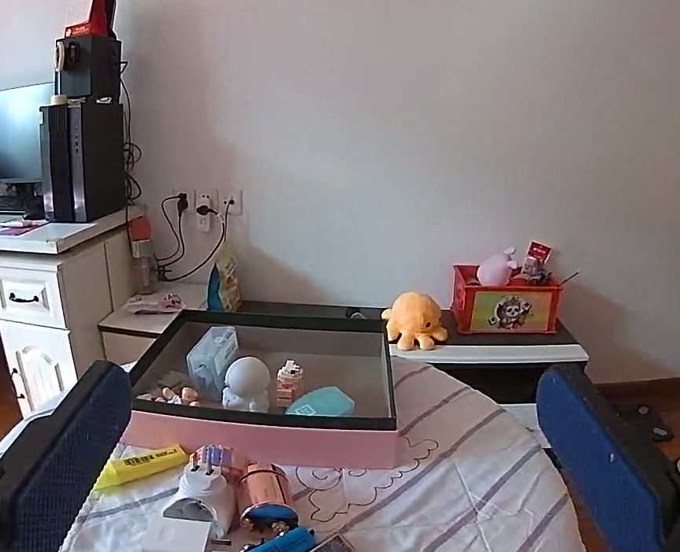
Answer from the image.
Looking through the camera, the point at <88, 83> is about 1.27 m away.
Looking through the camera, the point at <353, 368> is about 0.63 m away.
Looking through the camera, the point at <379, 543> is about 0.35 m away.
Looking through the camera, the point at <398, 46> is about 1.45 m away.
